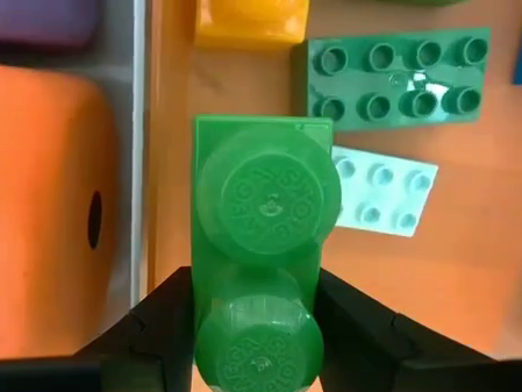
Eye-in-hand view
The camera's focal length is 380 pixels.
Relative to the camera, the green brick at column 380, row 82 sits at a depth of 5.2 inches.
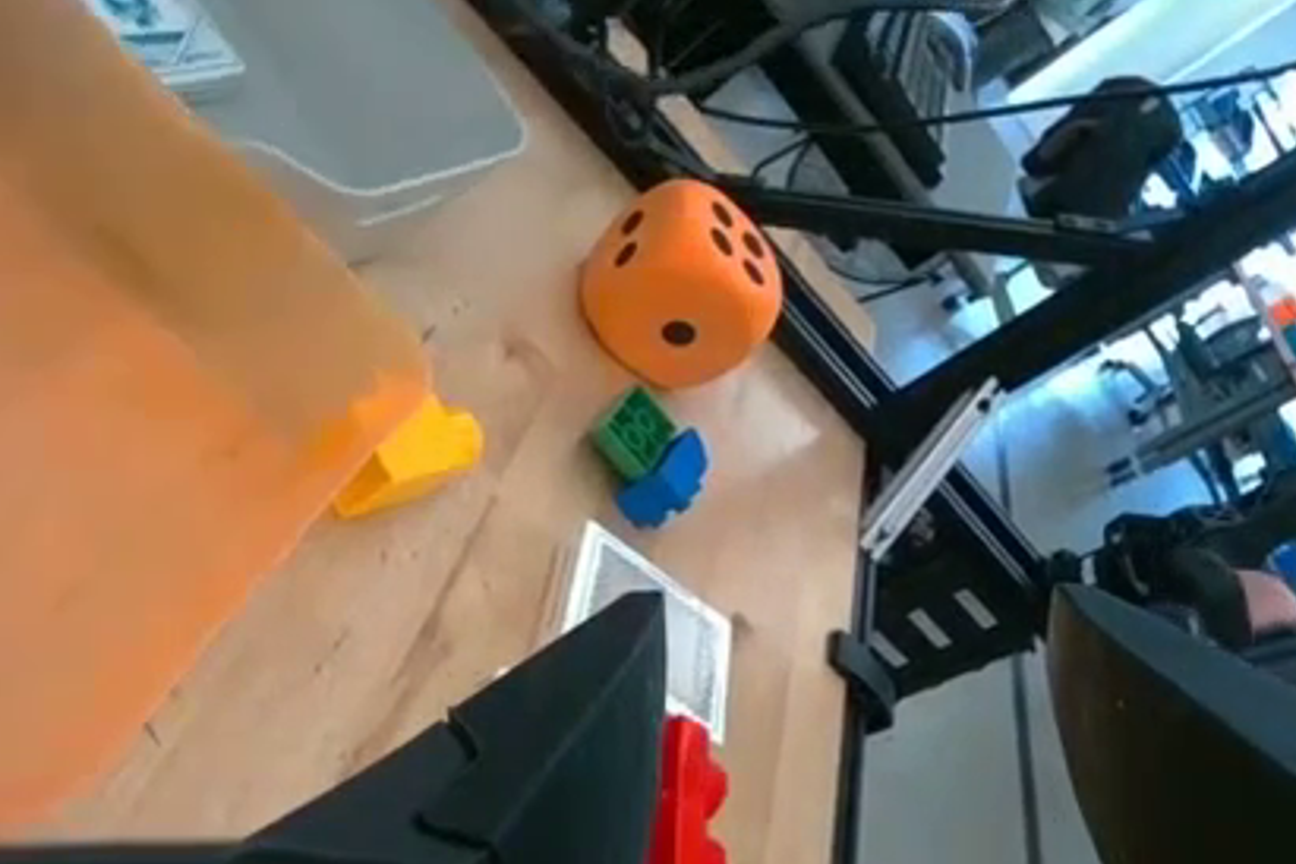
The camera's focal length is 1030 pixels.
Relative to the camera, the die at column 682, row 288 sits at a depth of 20.1 inches.
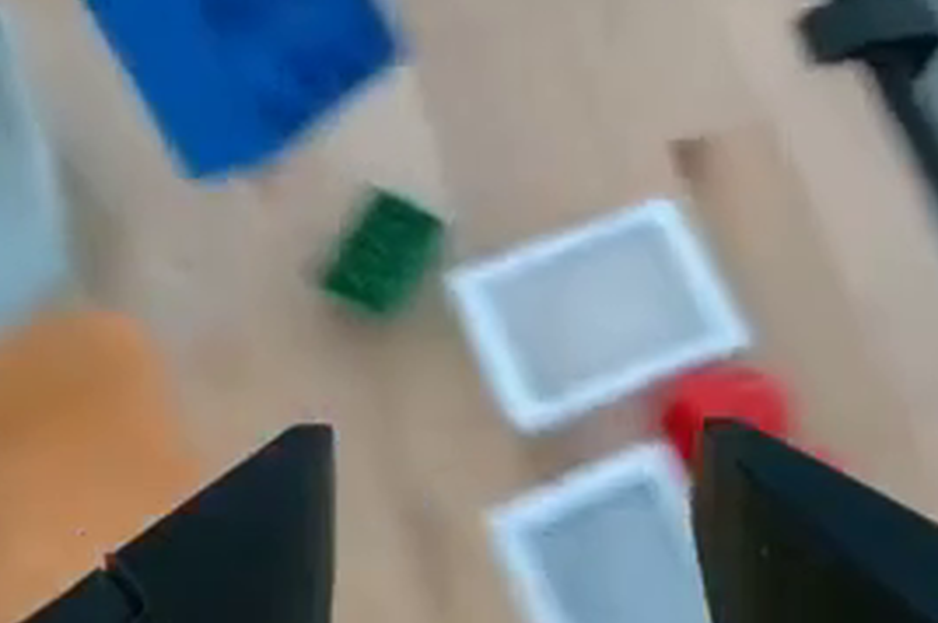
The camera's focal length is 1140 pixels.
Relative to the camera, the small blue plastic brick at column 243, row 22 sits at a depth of 6.4 inches.
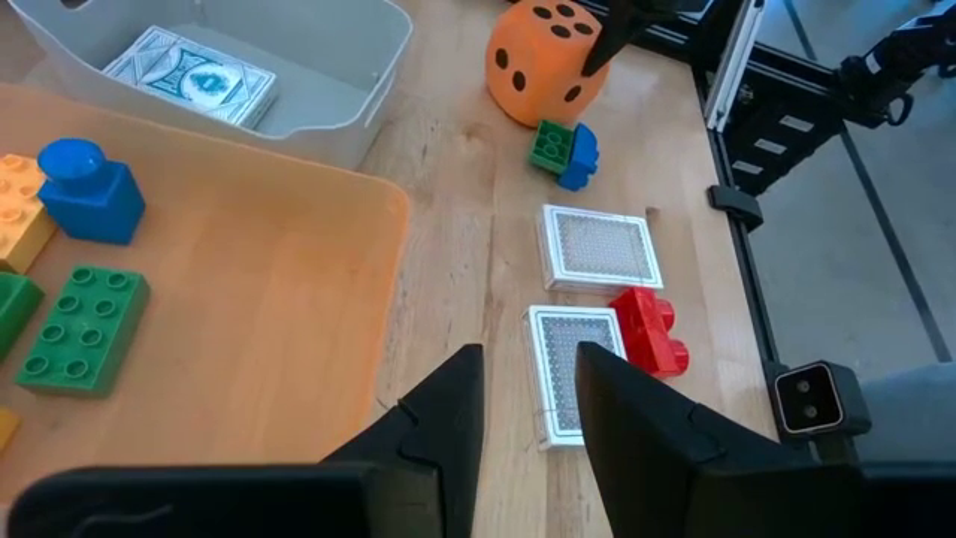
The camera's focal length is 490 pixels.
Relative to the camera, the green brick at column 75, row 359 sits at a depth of 9.1 inches.
